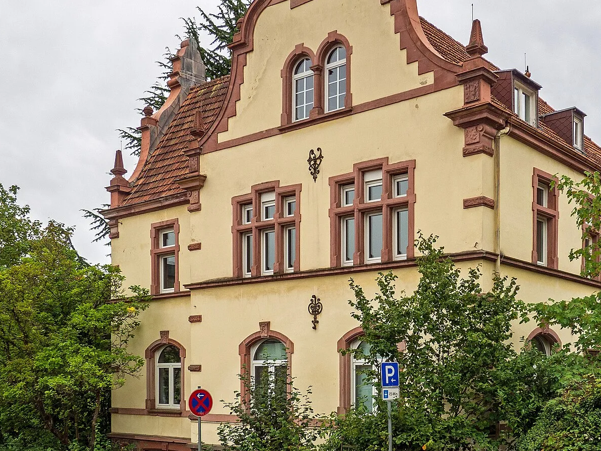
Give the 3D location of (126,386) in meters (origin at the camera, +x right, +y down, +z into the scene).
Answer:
(-5.14, 4.78, 27.38)

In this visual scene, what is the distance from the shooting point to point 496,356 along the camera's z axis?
16174 mm

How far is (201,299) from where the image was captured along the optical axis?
24.1 m

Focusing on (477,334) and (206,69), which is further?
(206,69)

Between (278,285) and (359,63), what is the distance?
565 centimetres

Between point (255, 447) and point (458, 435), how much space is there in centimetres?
441

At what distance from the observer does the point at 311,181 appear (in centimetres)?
2153

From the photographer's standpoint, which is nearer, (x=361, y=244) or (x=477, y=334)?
(x=477, y=334)

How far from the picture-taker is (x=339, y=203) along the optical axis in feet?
68.6

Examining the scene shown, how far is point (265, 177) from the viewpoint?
2270 cm

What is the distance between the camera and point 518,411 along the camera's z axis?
622 inches

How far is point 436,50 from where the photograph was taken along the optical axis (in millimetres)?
19857

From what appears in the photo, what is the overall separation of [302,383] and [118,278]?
26.4 ft

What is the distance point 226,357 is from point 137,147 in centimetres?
2190

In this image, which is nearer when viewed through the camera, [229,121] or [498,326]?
[498,326]

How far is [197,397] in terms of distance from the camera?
723 inches

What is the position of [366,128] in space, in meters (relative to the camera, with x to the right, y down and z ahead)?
(1.50, -2.22, 20.34)

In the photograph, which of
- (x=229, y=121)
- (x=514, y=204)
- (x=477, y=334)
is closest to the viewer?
(x=477, y=334)

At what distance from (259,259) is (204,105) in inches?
327

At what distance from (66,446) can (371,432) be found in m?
14.2

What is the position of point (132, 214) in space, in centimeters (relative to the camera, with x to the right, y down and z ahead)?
(-514, -35, 2814)

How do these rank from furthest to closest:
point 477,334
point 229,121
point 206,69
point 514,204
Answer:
1. point 206,69
2. point 229,121
3. point 514,204
4. point 477,334

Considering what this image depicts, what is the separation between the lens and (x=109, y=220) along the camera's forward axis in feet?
95.5
